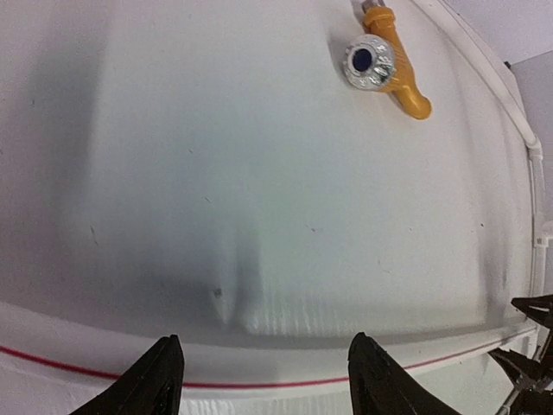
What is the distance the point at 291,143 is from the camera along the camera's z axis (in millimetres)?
153

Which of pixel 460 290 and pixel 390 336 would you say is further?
pixel 460 290

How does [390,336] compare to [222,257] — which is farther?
[390,336]

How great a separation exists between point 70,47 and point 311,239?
156 millimetres

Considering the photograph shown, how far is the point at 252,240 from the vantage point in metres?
0.141

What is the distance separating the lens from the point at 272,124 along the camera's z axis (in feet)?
0.487

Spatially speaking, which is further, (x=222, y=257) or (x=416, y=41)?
(x=416, y=41)

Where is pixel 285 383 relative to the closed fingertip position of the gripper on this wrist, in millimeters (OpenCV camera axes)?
(9, 46, 45)

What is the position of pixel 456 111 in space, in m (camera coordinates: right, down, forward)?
(0.202, -0.098, 0.264)

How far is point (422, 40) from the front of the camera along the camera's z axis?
0.824 feet

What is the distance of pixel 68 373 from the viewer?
0.093 m

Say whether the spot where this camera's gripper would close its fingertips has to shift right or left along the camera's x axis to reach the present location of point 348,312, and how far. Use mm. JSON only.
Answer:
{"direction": "right", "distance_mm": 47}

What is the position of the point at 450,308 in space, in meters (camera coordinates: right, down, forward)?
(0.162, 0.094, 0.217)

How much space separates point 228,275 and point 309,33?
157mm

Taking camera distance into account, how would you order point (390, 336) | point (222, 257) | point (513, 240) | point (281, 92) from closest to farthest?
point (222, 257), point (281, 92), point (390, 336), point (513, 240)

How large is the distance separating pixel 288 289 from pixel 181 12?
0.159 m

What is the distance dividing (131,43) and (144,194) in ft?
0.246

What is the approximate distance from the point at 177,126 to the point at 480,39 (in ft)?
1.900

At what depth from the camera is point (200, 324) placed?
124 millimetres

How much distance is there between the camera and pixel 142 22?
12.1 centimetres

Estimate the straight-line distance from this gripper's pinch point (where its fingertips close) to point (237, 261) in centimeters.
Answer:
5.1

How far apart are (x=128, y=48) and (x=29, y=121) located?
0.057m

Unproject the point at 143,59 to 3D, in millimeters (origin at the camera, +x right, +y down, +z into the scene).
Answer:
(-60, -68, 121)

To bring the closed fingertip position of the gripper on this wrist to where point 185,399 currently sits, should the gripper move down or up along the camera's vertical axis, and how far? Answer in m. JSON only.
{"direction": "down", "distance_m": 0.041}

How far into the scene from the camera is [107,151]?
112mm

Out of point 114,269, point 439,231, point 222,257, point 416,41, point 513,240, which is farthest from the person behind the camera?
point 513,240

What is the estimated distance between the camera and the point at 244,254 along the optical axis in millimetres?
138
